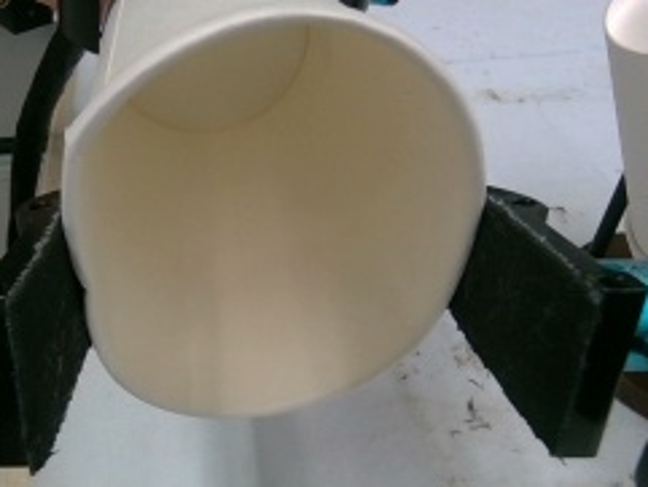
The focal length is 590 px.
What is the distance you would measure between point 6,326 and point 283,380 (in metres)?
0.064

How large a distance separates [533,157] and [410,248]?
26.9cm

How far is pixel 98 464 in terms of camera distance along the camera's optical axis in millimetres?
195

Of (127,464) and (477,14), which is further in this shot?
(477,14)

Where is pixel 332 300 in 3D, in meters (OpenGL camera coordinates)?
(0.001, -0.012, -0.131)

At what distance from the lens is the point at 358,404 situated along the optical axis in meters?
0.225

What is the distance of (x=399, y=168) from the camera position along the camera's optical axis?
11.7cm

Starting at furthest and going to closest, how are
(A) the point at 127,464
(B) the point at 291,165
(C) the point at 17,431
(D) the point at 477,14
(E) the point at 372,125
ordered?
1. (D) the point at 477,14
2. (A) the point at 127,464
3. (B) the point at 291,165
4. (E) the point at 372,125
5. (C) the point at 17,431

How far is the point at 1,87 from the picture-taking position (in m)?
1.677

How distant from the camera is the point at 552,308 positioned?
8.8 centimetres

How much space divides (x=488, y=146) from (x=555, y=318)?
0.294m

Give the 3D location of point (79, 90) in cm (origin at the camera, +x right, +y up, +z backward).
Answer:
(-17.1, 10.8, -39.1)

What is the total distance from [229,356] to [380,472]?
0.107m

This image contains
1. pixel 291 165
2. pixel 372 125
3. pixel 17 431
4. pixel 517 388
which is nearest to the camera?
pixel 17 431

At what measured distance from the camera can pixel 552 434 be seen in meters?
0.089

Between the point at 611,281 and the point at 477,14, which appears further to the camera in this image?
the point at 477,14

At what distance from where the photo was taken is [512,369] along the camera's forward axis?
9.9cm

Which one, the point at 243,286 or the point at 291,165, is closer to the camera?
the point at 243,286

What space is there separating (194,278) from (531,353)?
0.237 ft

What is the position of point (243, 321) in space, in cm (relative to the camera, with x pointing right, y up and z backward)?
(-1.8, -1.7, -13.0)

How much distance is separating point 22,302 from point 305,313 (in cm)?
6.9

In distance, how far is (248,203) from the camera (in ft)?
0.515

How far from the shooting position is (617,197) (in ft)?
0.831
